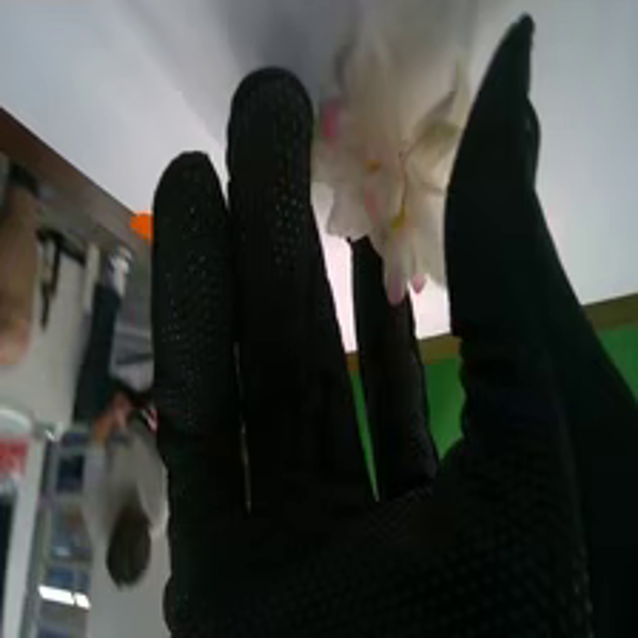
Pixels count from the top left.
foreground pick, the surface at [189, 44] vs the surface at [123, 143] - The surface at [189, 44]
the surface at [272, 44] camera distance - 10.6 cm
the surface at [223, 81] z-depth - 11.5 cm
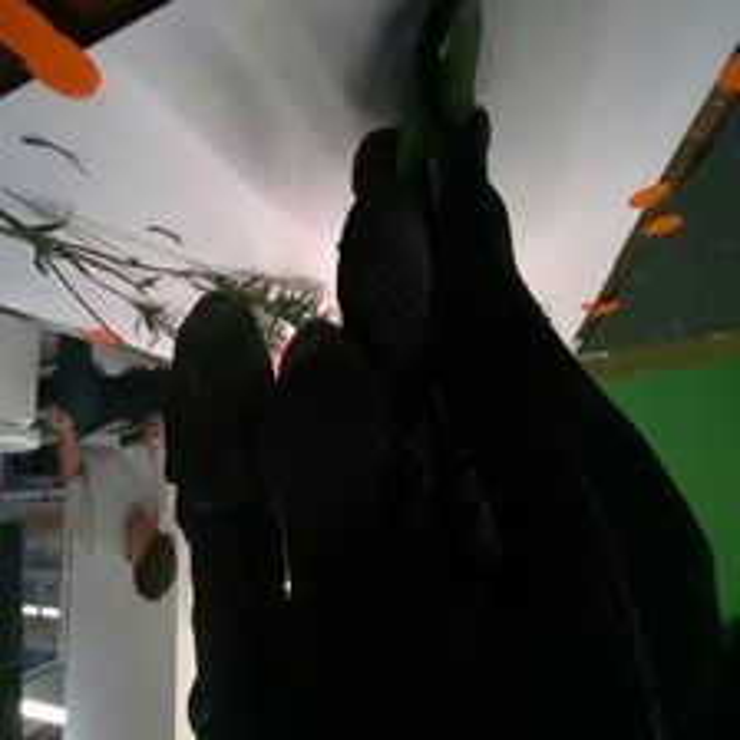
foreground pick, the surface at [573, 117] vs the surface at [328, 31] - The surface at [328, 31]
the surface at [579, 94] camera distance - 10.6 cm
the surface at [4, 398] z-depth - 159.5 cm
